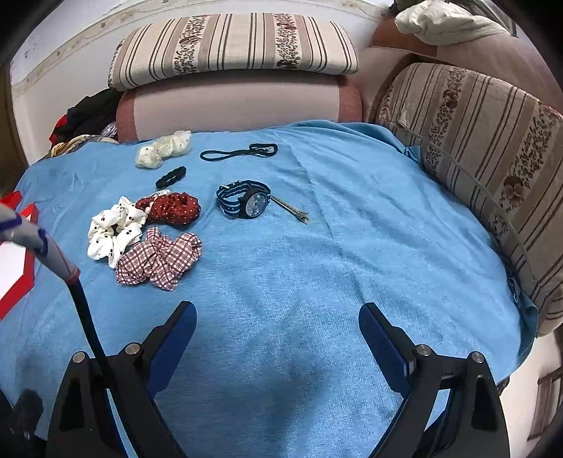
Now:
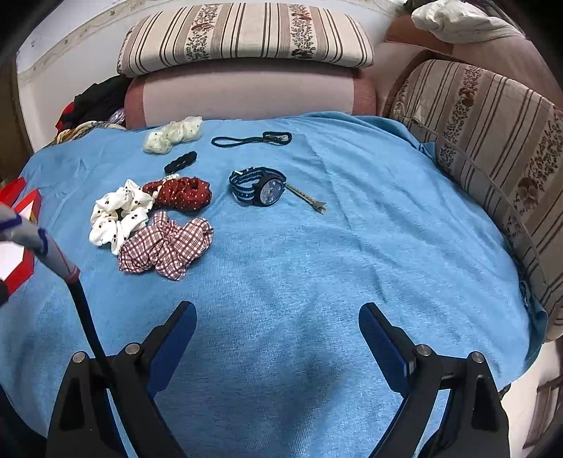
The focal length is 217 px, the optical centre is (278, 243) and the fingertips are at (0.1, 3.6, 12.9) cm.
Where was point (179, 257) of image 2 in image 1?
[171, 270]
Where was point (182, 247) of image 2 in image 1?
[174, 260]
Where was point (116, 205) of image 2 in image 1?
[112, 222]
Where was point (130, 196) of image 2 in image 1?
[124, 212]
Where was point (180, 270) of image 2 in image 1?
[172, 281]
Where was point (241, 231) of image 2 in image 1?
[228, 244]
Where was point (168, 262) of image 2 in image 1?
[161, 275]
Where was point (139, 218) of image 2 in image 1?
[133, 233]
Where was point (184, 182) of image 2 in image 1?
[174, 198]
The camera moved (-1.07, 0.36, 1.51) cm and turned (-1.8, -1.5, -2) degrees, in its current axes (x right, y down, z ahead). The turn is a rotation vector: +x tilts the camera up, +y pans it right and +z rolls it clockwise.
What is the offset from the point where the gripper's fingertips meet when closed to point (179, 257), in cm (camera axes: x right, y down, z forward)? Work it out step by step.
Match in image 1: (171, 270)
Lens distortion: small
With the camera's turn undone = (171, 270) rotated by (1.8, 1.5, 2) degrees = (178, 259)
Disparity in y = 259 - 257 = 2 px, too small to triangulate
Depth ≈ 17.4 cm
Right of the camera ≈ -8.5 cm
Down from the camera ≈ 1.2 cm
Offset = (right, down, depth) - fingertips = (-8.5, 1.2, 17.4) - (0.1, 3.6, 12.9) = (-8.6, -2.4, 4.5) cm
Is that point where the fingertips would close? no
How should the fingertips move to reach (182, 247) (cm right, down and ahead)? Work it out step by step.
Match in image 1: (174, 260)
Lens distortion: small
With the camera's turn undone = (174, 260) rotated by (1.8, 1.5, 2) degrees = (181, 250)
Disparity in y = 250 - 247 = 3 px, too small to triangulate
Depth ≈ 17.1 cm
Right of the camera ≈ -8.1 cm
Down from the camera ≈ 0.4 cm
Offset = (right, down, depth) - fingertips = (-8.1, 0.4, 17.1) - (0.1, 3.6, 12.9) = (-8.2, -3.2, 4.2) cm
Is that point where the fingertips would close? no
